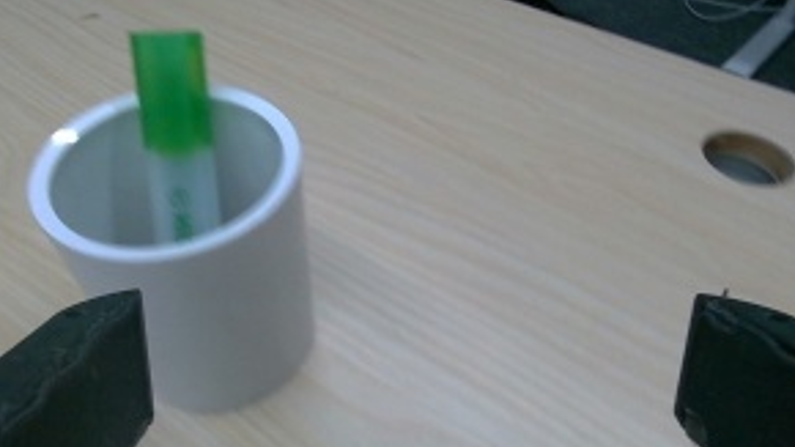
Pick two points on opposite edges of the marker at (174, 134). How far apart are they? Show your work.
Actual size: about 2.5 cm
Opposite edges: (140, 139), (211, 130)
Size in the image = sqrt((211 - 140)^2 + (139 - 130)^2) = 72 px
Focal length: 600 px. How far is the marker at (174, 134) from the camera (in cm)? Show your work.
Distance from the camera = focal length * actual size / size in the image = 600 * 2.5 / 72 = 20.8 cm
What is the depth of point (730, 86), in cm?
38.8
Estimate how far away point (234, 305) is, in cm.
19.1
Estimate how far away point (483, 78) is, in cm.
39.5
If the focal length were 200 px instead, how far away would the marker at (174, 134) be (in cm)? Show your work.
Distance from the camera = focal length * actual size / size in the image = 200 * 2.5 / 72 = 6.9 cm
